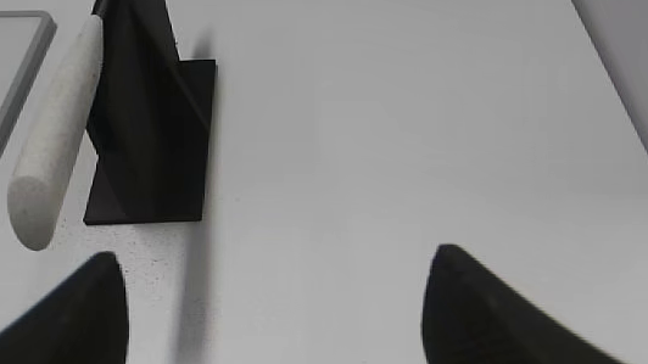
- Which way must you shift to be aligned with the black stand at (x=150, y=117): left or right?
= left
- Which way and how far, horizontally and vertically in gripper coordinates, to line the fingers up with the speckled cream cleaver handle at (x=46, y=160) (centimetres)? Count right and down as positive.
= (-9.1, 2.4)
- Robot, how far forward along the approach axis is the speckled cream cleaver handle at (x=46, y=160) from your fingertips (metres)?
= 0.126
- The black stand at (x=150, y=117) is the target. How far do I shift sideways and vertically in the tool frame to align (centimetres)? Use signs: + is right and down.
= (-7.7, 5.5)
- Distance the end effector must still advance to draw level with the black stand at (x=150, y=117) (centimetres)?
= 26.8
